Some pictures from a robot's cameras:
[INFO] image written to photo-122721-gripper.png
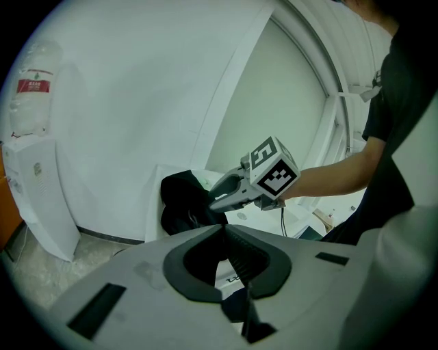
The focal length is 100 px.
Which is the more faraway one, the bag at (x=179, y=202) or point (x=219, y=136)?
Point (x=219, y=136)
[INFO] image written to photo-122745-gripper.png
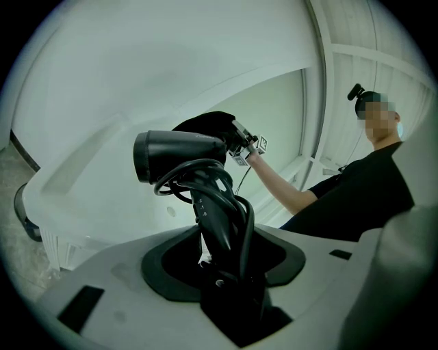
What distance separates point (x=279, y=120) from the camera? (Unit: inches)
40.4 in
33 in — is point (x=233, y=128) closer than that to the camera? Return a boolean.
True
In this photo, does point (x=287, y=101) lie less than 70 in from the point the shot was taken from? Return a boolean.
True
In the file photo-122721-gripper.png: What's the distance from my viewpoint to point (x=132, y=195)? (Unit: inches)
19.6 in
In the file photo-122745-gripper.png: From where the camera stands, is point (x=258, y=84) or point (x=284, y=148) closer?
Point (x=258, y=84)
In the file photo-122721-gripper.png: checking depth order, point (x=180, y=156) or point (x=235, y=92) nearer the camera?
Point (x=180, y=156)
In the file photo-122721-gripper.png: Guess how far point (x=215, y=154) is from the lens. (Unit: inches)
29.6 in
